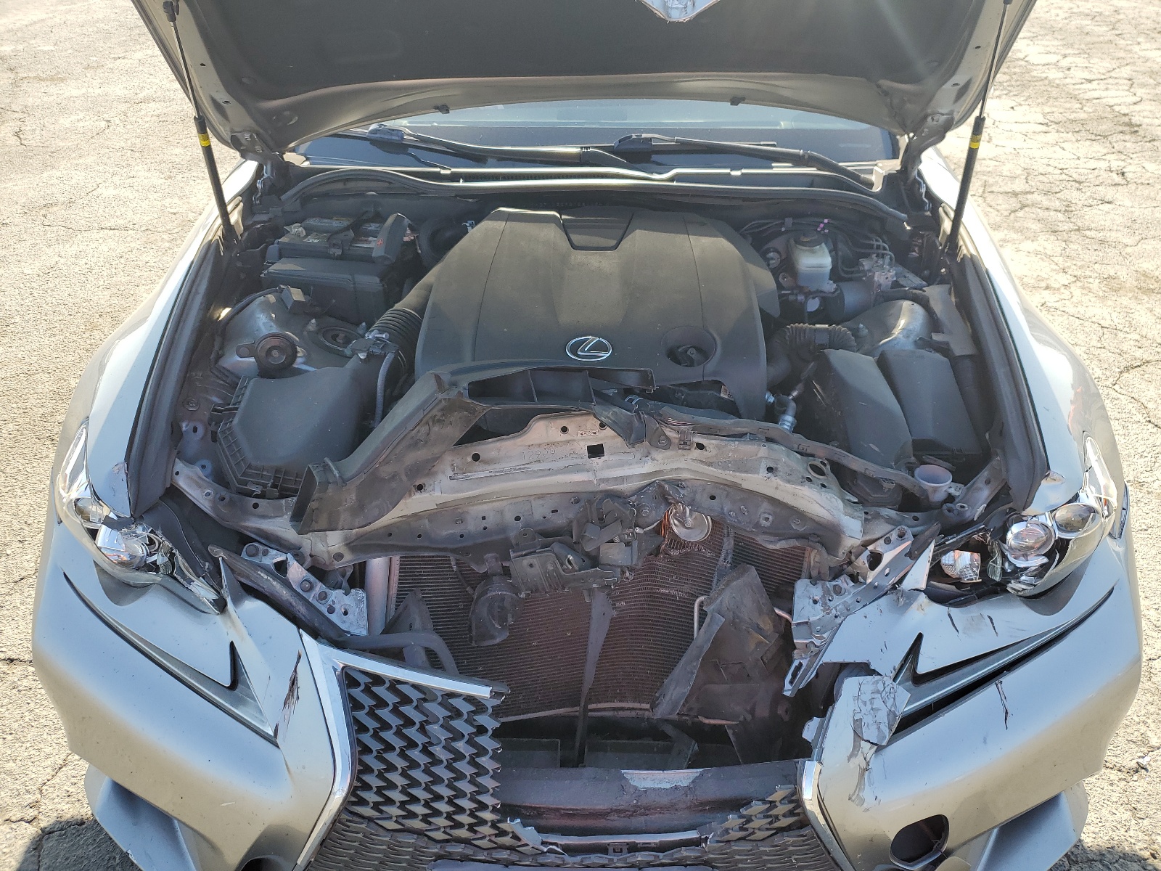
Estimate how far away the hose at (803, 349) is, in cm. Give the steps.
Opposite edges: (766, 376), (854, 338)
True size ≈ 17.5 cm
Size in pixels = √((854 − 766)² + (376 − 338)²) = 96 px
Focal length ≈ 870 px
Depth = focal length × true size ÷ size in pixels = 870 × 17.5 ÷ 96 = 158.6 cm
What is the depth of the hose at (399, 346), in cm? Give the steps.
Opposite edges: (438, 266), (374, 427)
True size ≈ 32.3 cm
Size in pixels = √((438 − 374)² + (427 − 266)²) = 173 px
Depth = focal length × true size ÷ size in pixels = 870 × 32.3 ÷ 173 = 162.4 cm
